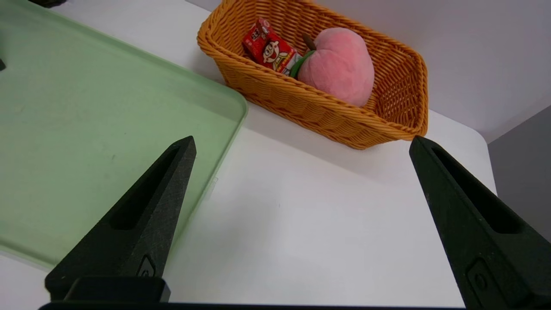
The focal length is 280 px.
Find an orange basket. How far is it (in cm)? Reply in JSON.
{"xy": [326, 113], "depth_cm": 33.9}
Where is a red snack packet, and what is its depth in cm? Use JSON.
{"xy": [274, 54], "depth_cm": 38.0}
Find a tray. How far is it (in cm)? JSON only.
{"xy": [102, 102], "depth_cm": 32.9}
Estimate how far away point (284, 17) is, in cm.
43.0
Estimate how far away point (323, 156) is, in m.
0.377
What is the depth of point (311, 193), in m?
0.341
